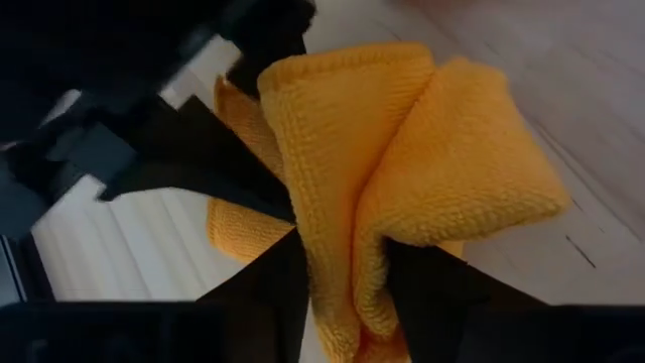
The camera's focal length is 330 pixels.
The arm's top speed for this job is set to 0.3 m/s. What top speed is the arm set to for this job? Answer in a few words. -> 0.3 m/s
What distance is the orange towel at column 403, row 162 from the camera at? -> 4 inches
How far apart are the orange towel at column 403, row 162 and the surface at column 7, row 232 in real space, point to point? -> 5 inches
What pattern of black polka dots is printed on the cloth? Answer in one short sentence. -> The cloth has no polka dots; it is a plain yellow-orange.
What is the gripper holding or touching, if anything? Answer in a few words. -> A yellow-orange cloth
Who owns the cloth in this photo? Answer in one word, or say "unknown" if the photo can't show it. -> Unknown
How far would I have to move to get from the surface at column 75, row 108 to the surface at column 623, row 20 in a straight line? -> 7 inches
